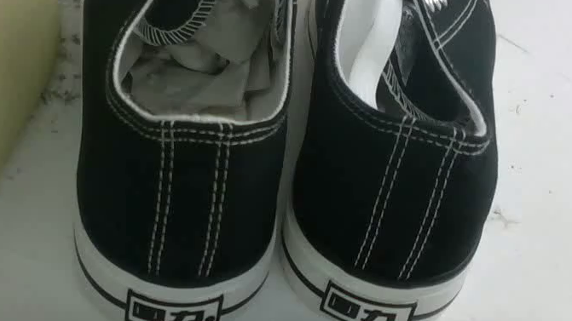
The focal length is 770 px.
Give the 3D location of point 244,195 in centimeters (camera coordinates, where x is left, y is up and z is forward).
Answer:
(1.2, -1.0, 22.3)

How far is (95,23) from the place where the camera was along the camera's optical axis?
0.273 metres

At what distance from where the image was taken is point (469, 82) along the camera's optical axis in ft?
0.953

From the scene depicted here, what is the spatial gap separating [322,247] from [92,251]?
0.074m

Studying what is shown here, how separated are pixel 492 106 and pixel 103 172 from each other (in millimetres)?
142

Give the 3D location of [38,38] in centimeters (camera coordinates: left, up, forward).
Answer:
(10.4, 5.1, 32.2)

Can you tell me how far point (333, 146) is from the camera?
0.244 meters

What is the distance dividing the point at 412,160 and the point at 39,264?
132 millimetres

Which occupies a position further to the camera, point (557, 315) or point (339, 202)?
point (557, 315)

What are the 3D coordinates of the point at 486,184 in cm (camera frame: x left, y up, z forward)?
(-6.1, -0.7, 24.2)

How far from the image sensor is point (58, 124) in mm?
319

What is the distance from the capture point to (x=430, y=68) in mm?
290

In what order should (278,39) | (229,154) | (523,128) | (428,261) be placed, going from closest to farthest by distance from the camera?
(229,154), (428,261), (278,39), (523,128)

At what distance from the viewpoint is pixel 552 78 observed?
0.418 metres

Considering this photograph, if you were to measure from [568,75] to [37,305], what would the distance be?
304mm

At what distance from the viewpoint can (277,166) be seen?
23.6cm

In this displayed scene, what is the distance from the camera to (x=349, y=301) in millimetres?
257

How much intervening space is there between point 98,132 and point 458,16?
0.526ft

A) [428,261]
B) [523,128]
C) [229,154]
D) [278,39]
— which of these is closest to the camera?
[229,154]

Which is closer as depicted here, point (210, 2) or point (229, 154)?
point (229, 154)

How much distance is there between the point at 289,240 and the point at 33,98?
12.7 cm

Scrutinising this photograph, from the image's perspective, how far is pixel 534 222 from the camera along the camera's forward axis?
32.9 centimetres
